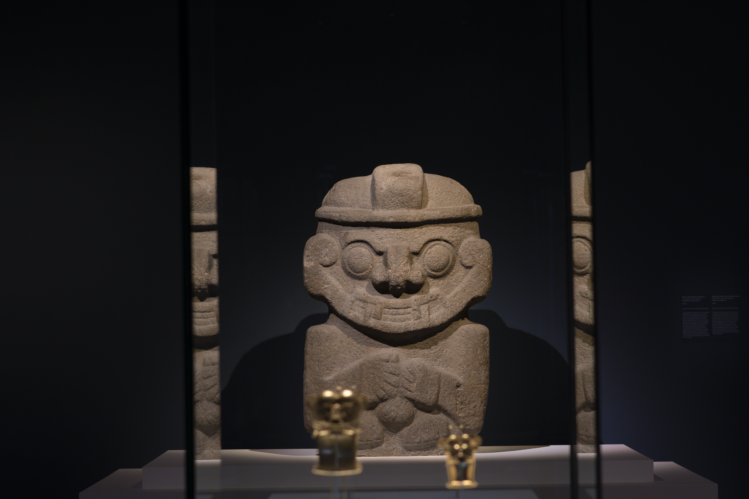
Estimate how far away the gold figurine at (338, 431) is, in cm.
197.8
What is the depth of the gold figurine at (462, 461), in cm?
206.4
